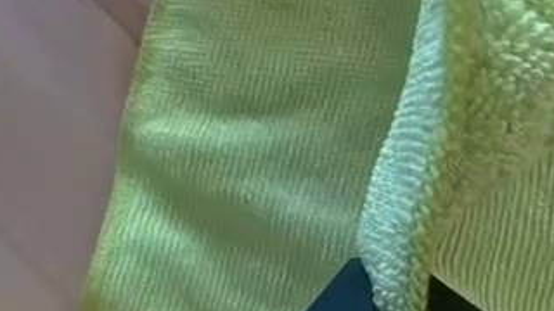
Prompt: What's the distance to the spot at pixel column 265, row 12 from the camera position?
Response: 16.2 cm

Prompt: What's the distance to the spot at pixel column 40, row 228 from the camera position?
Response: 19.4 cm

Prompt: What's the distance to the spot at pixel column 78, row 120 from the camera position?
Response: 18.8 cm

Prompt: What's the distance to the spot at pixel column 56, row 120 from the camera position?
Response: 19.0 cm

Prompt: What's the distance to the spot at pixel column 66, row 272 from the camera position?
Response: 19.2 cm

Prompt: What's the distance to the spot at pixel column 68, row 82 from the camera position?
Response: 18.8 cm

